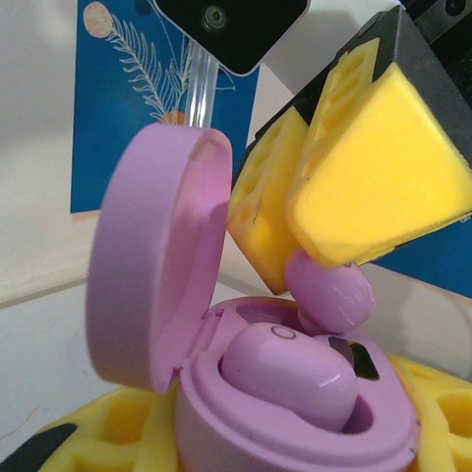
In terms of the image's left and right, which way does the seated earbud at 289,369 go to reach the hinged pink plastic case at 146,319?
Left

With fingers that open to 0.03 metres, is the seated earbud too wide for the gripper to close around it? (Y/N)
N

